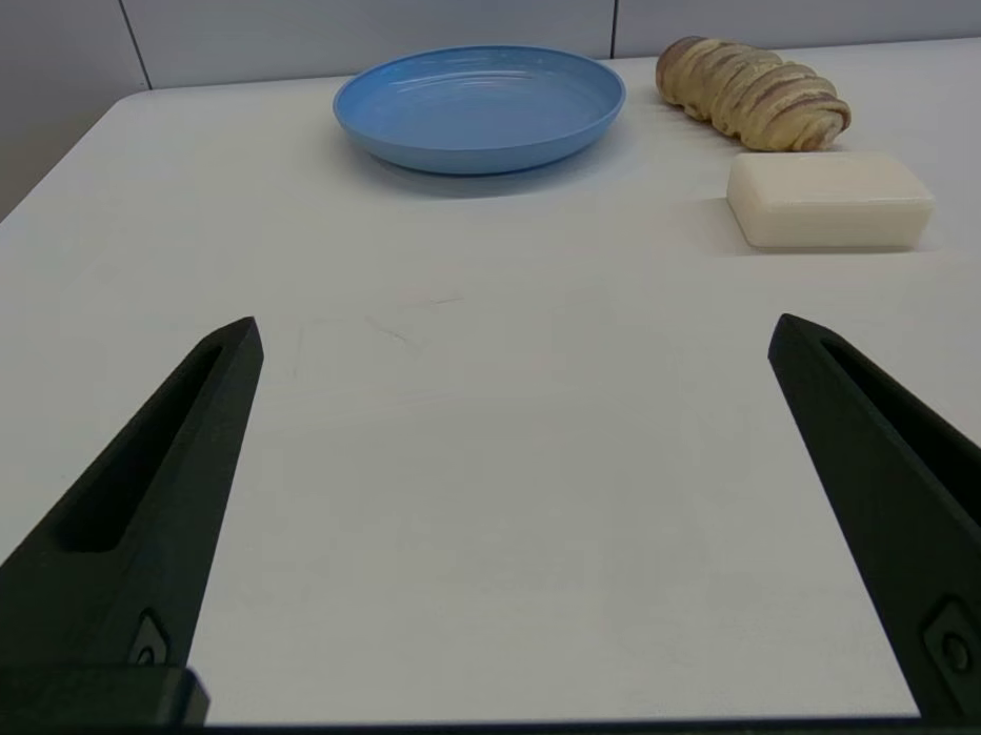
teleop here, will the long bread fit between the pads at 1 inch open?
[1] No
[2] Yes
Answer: 1
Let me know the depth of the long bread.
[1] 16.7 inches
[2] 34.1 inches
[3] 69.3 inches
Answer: 1
